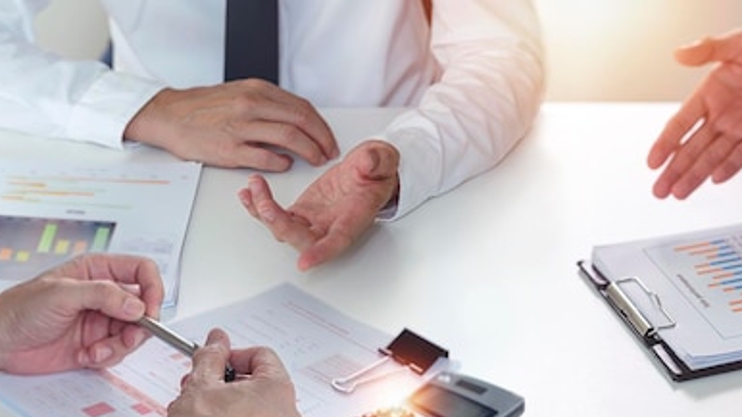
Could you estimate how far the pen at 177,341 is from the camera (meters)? around 1.487m
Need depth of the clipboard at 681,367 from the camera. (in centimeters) around 151.4cm
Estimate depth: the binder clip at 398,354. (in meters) around 1.510m
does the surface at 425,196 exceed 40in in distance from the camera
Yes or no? yes
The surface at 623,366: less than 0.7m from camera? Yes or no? no
